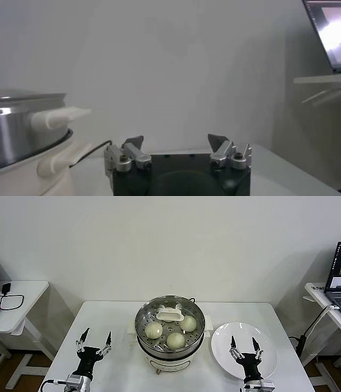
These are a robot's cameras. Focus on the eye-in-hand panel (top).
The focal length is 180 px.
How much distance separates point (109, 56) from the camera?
53.6cm

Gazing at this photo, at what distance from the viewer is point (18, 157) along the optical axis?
19.8 cm

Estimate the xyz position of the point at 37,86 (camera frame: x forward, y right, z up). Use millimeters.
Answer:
(537, -414, 45)

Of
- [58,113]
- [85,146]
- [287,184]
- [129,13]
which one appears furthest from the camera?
[129,13]

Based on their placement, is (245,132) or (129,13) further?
(245,132)

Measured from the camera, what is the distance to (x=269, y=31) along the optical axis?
56.9 cm

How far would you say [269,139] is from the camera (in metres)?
0.604

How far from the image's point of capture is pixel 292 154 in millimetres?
616

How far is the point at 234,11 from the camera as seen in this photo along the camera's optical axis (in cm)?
55.2

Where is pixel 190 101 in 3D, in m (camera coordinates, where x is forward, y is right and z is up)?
(0.570, 0.061, -0.001)

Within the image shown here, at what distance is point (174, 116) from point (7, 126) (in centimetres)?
42.6

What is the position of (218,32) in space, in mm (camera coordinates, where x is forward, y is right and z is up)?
(554, 149, 218)

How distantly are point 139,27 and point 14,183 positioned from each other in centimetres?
46.9

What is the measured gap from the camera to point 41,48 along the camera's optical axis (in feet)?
1.706

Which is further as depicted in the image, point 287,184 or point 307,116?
point 307,116

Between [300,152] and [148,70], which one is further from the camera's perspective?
[300,152]

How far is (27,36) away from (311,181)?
81.7cm

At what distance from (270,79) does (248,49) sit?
0.126 meters

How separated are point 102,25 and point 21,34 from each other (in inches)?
9.32

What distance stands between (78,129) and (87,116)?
0.052 meters

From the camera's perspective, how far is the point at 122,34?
53.1 centimetres

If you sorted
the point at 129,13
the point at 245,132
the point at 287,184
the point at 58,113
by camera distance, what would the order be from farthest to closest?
the point at 245,132
the point at 129,13
the point at 287,184
the point at 58,113

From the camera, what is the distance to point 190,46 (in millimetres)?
552
